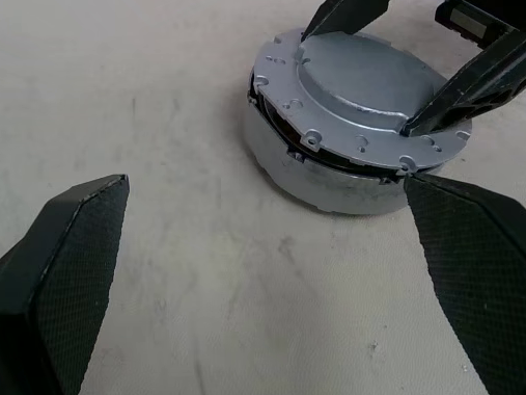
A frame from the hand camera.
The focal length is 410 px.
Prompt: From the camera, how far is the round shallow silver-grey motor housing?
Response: Its depth is about 0.154 m.

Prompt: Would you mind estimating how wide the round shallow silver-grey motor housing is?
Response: 0.078 m wide.

